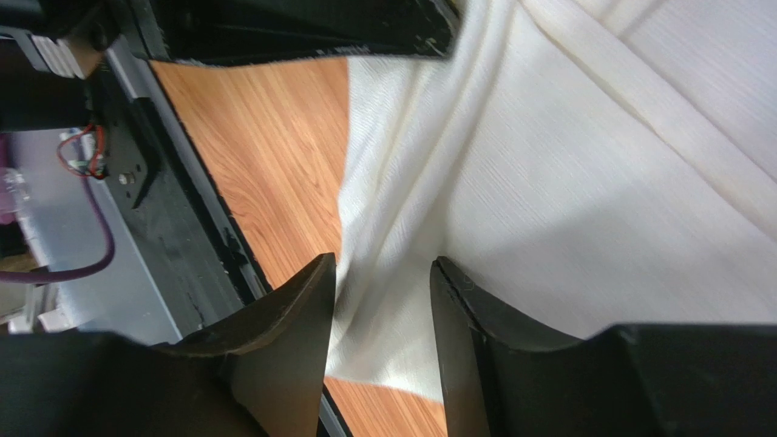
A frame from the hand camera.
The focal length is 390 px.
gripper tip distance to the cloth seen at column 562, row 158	7.2 cm
